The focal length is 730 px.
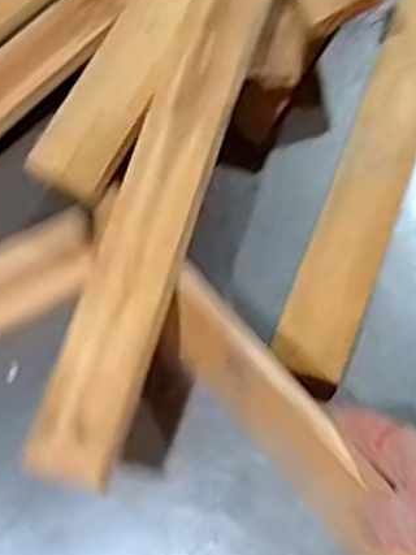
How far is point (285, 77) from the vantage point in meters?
0.576

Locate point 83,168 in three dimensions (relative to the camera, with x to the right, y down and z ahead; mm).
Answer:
(-88, -77, 552)

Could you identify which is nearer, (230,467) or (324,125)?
(230,467)

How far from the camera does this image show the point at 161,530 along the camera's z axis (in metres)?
0.524

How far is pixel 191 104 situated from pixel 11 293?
203 millimetres

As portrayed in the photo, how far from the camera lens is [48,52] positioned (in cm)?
63.9

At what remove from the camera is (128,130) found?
549 mm

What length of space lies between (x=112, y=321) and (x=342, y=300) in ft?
0.565

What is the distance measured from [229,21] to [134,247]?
0.188m

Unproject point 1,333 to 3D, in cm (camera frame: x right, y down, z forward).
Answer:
(-15.8, 4.5, 58.3)

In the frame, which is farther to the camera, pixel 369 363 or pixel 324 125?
pixel 324 125

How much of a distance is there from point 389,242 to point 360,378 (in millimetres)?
112

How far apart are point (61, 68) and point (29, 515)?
1.175 feet

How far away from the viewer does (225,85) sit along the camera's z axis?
55.1 cm

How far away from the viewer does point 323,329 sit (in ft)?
1.766

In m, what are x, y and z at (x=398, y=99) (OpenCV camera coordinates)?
(0.157, -0.145, 0.608)

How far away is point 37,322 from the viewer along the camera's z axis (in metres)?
0.583

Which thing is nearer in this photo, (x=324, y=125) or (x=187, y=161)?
(x=187, y=161)

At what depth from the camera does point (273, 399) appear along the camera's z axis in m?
0.442

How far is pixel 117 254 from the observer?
510 mm
